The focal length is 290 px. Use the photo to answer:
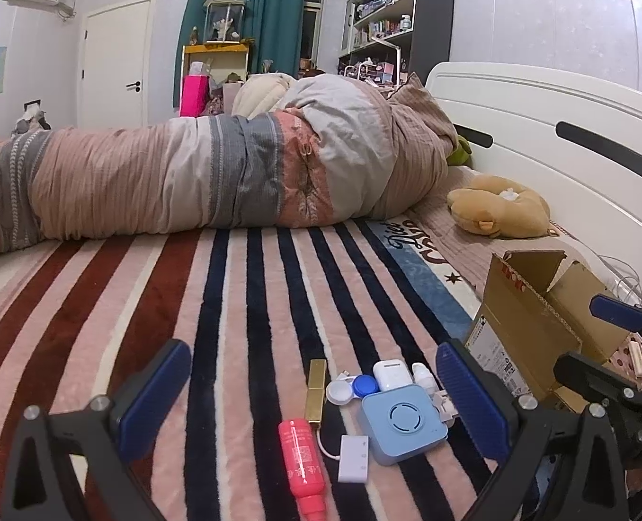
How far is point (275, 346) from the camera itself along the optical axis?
1.188 feet

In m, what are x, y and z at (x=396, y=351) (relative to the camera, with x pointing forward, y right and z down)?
(0.378, 0.104, 0.125)

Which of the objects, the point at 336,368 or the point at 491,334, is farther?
the point at 336,368

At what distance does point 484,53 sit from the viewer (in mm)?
980

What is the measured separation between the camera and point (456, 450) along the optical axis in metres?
0.24

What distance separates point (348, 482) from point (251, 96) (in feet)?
6.71

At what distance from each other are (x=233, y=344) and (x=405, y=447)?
242 millimetres

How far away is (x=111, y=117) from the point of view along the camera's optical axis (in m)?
2.22

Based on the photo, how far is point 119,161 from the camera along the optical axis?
436 millimetres

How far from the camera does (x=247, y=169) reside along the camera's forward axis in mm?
551

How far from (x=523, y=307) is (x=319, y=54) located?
307.8 cm

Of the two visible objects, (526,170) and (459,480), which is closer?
(459,480)

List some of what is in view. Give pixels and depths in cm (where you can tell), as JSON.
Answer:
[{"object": "open cardboard box", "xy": [538, 329], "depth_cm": 21.2}, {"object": "small white bottle", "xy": [424, 374], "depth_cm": 32.3}, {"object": "rolled quilt", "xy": [202, 178], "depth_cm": 51.3}, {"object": "red bottle", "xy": [304, 468], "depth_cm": 20.7}, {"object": "gold bar", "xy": [316, 391], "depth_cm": 29.3}, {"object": "white headboard", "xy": [576, 135]}]

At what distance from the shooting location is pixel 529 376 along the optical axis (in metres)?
0.22

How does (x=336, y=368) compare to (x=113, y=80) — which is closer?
(x=336, y=368)

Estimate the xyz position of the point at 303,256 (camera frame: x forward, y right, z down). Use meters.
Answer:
(0.573, -0.035, -0.009)

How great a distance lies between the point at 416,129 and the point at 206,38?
253.3 centimetres

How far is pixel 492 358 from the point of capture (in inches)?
11.31
